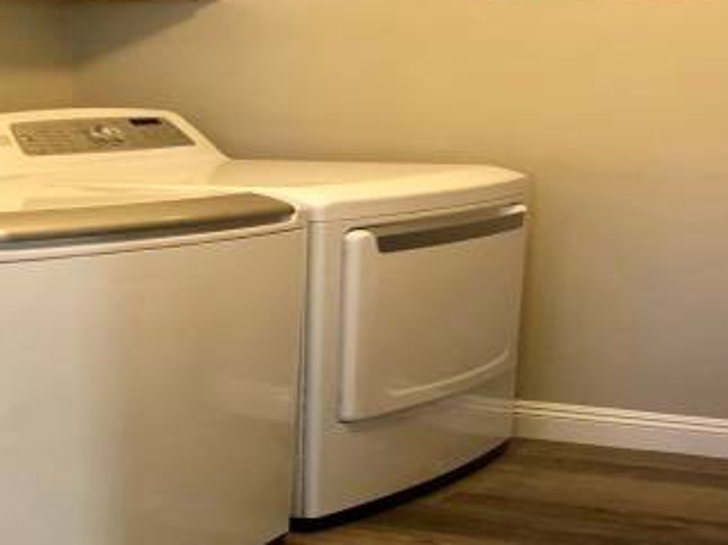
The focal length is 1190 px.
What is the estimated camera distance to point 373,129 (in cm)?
326

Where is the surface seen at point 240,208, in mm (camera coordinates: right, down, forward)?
(-225, -116, 2134)

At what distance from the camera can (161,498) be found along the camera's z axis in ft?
6.73

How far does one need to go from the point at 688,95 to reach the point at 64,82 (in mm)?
1728

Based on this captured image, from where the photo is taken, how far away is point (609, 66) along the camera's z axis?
10.1 ft

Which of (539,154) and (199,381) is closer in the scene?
(199,381)

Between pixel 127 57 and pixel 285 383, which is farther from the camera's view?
pixel 127 57

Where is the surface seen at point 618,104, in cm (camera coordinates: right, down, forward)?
(62, -42, 308)

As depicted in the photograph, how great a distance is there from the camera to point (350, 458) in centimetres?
255

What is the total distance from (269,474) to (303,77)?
4.43 feet

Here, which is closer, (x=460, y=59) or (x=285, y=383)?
(x=285, y=383)

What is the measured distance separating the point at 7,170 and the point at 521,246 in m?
1.25

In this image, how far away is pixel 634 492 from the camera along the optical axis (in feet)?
9.49

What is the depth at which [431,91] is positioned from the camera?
3201 millimetres

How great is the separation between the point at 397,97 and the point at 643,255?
29.4 inches

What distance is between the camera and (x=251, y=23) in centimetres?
332

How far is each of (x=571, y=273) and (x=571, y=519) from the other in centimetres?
73

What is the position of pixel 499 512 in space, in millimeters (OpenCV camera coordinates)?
(294, 535, 2718)

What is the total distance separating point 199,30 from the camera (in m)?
3.36

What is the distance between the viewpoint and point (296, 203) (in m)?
2.33

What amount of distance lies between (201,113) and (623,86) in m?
1.15

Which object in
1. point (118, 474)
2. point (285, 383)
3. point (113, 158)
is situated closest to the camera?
point (118, 474)

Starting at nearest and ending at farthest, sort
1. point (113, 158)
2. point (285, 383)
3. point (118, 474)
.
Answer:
point (118, 474) < point (285, 383) < point (113, 158)
